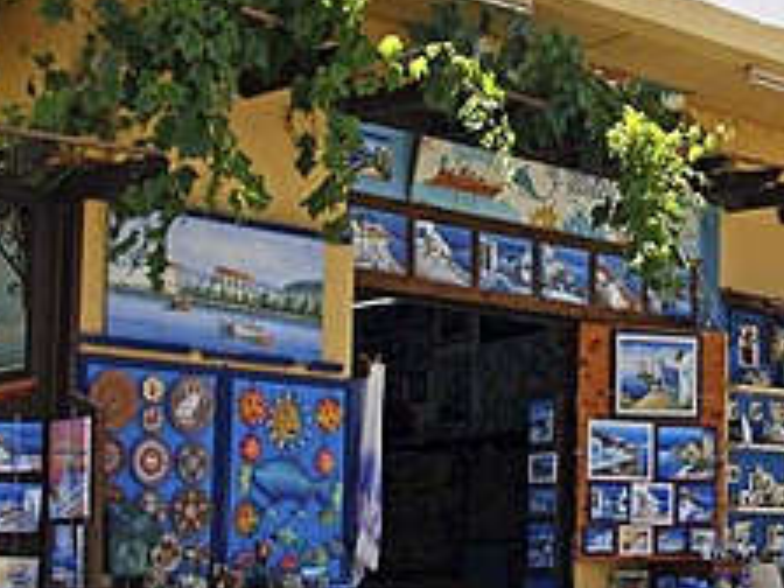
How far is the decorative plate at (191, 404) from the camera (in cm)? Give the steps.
Edges: (191, 375), (191, 433)
True size: about 29.7 cm
Size in the image = 433 - 375 = 58 px
Focal length: about 2040 px
Distance = focal length * true size / size in the image = 2040 * 29.7 / 58 = 1044.6 cm
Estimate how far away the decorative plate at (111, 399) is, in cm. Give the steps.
Edges: (114, 368), (114, 429)
True size: about 30.5 cm
Size in the image = 429 - 368 = 61 px
Distance = focal length * true size / size in the image = 2040 * 30.5 / 61 = 1020.0 cm
